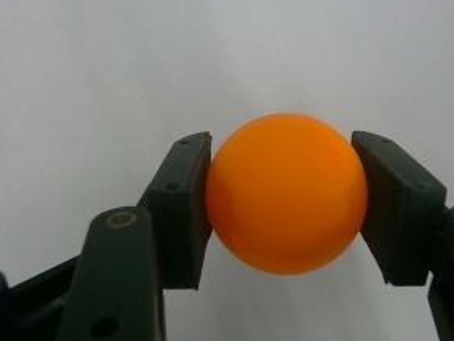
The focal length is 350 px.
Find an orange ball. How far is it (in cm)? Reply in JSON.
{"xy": [286, 189], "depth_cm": 8.6}
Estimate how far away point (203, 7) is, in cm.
15.0
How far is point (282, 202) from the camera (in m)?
0.086
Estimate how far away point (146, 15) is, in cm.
15.2
